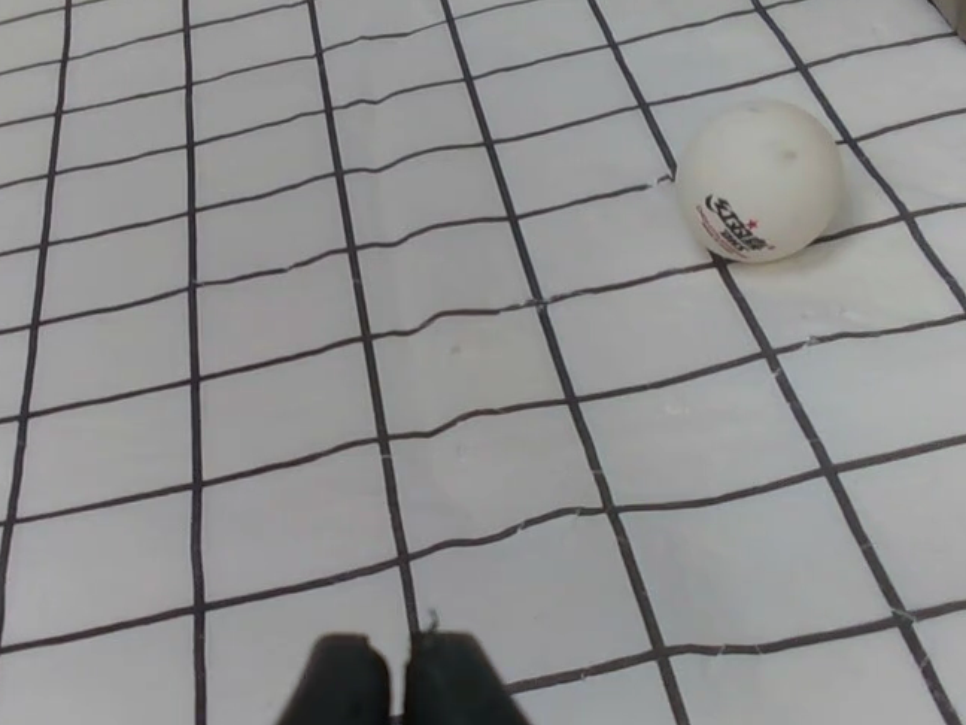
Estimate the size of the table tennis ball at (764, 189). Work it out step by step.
Physical size ≈ 3.8 cm
Opposite edges: (726, 113), (795, 251)
Size in the image = sqrt((795 - 726)^2 + (251 - 113)^2) = 154 px
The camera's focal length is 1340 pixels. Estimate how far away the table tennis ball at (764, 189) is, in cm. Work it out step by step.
Depth = focal length * physical size / size in the image = 1340 * 3.8 / 154 = 33.1 cm
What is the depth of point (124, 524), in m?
0.317
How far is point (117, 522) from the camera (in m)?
0.319
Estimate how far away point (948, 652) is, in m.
0.254
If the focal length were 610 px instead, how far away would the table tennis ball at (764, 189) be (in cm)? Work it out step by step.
Depth = focal length * physical size / size in the image = 610 * 3.8 / 154 = 15.1 cm
